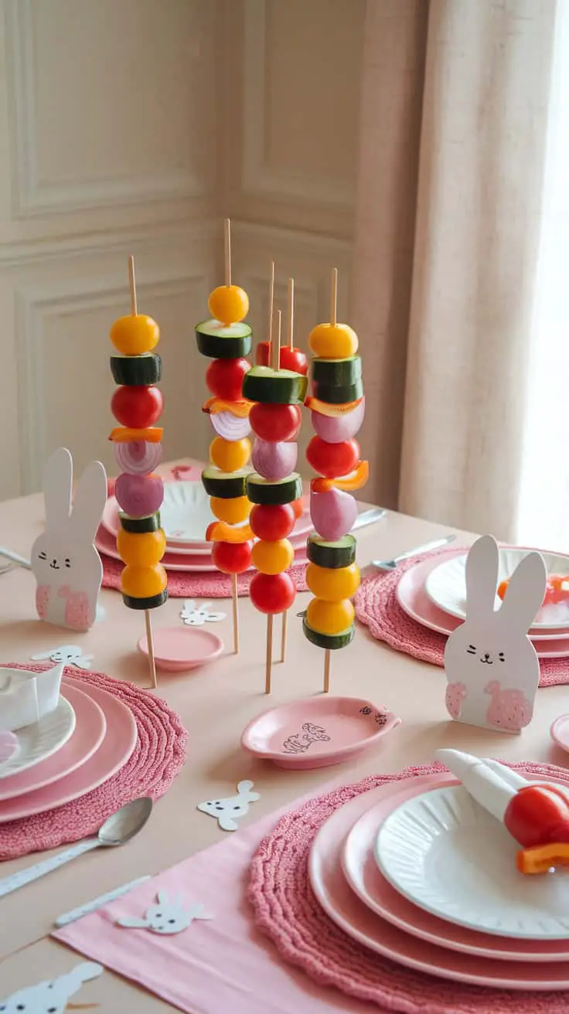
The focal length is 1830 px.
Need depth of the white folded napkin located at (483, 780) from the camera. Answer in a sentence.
From the viewpoint of this photo, the white folded napkin located at (483, 780) is 163.9 centimetres away.

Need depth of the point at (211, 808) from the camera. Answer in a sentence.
From the viewpoint of this photo, the point at (211, 808) is 168.7 centimetres away.

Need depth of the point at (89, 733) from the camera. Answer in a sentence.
From the viewpoint of this photo, the point at (89, 733) is 177.5 centimetres away.

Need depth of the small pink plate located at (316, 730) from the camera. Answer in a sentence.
From the viewpoint of this photo, the small pink plate located at (316, 730) is 181.2 centimetres away.

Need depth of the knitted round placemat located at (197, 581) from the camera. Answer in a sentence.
From the viewpoint of this photo, the knitted round placemat located at (197, 581) is 217.4 centimetres away.

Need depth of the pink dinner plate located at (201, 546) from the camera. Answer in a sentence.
From the viewpoint of this photo, the pink dinner plate located at (201, 546) is 221.6 centimetres away.

